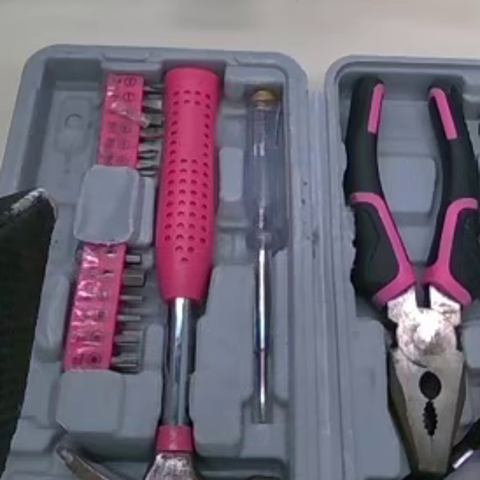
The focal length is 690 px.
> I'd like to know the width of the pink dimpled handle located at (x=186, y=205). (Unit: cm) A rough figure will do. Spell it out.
Two centimetres
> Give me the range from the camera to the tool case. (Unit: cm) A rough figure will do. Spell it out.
Twenty-two centimetres
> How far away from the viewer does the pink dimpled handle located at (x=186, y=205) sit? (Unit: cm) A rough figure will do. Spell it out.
Twenty-six centimetres
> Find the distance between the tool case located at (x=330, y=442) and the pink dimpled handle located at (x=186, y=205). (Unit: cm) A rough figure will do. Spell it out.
Ten centimetres
